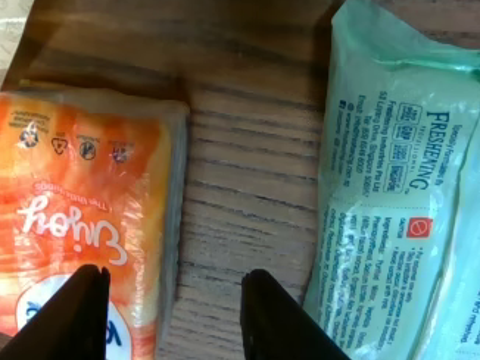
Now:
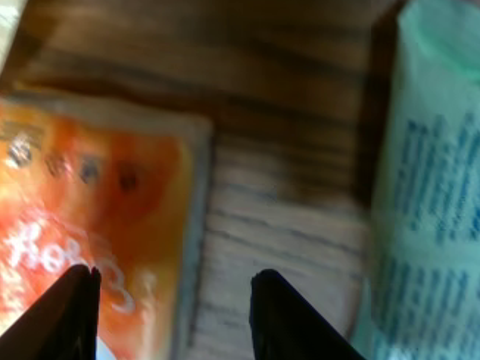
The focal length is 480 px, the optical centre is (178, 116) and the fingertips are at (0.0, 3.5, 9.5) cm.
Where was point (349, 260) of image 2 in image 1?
[305, 217]
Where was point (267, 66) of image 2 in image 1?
[231, 59]
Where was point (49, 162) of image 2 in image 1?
[54, 143]
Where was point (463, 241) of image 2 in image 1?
[384, 193]
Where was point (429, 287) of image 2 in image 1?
[361, 230]
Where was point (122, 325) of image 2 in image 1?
[118, 276]
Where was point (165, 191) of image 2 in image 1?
[149, 164]
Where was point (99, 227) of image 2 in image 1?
[96, 195]
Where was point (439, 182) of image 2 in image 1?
[363, 147]
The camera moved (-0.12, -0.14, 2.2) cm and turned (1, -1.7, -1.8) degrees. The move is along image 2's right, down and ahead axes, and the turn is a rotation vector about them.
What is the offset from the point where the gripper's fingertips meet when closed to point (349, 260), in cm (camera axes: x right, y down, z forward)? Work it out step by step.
Match in image 1: (305, 217)
Lens distortion: small
Without the rotation = (305, 217) rotated by (-1, 1.7, 1.8) degrees = (317, 231)
Shift in x = 317 - 349 = -32 px
Pixels from centre = 317 - 178 = 139 px
Depth = (focal length · move right - pixels from centre · move ahead) / shift = (480 · (-0.12) - 139 · 2.2) / (-32) = (-57.6 - 305.8) / (-32) = -363.4 / (-32) = 11.4 cm
Right of the camera = (x - centre x) · depth / focal length = (349 - 178) · 11.4 / 480 = 4.1 cm
Down from the camera = (y - centre y) · depth / focal length = (260 - 116) · 11.4 / 480 = 3.4 cm
Offset = (right, down, depth) - fingertips = (4.1, 3.4, 11.4) - (0.0, 3.5, 9.5) = (4.1, -0.1, 1.9) cm
Between the fingers? no
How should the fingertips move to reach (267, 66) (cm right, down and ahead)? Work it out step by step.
Match in image 1: (231, 59)
Lens distortion: small
Without the rotation = (231, 59) rotated by (-1, 1.7, 1.8) degrees = (247, 69)
Shift in x = 247 - 267 = -20 px
Pixels from centre = 247 - 178 = 69 px
Depth = (focal length · move right - pixels from centre · move ahead) / shift = (480 · (-0.12) - 69 · 2.2) / (-20) = (-57.6 - 151.8) / (-20) = -209.4 / (-20) = 10.5 cm
Right of the camera = (x - centre x) · depth / focal length = (267 - 178) · 10.5 / 480 = 1.9 cm
Down from the camera = (y - centre y) · depth / focal length = (66 - 116) · 10.5 / 480 = -1.1 cm
Offset = (right, down, depth) - fingertips = (1.9, -1.1, 10.5) - (0.0, 3.5, 9.5) = (1.9, -4.6, 1.0) cm
Between the fingers? no
